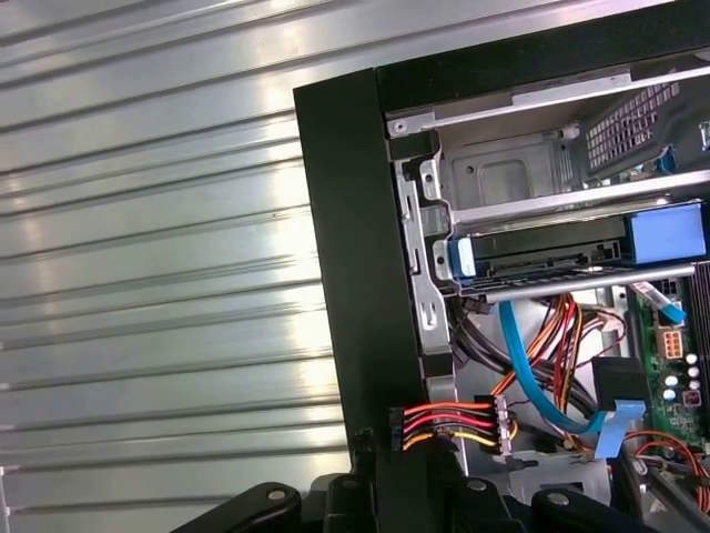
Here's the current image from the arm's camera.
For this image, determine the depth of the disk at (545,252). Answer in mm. 189
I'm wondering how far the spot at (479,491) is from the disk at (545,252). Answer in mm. 117
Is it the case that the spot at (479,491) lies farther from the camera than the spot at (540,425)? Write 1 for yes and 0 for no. 0
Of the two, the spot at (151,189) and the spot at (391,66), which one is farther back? spot at (151,189)
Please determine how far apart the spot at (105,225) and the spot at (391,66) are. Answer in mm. 321
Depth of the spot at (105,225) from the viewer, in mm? 388
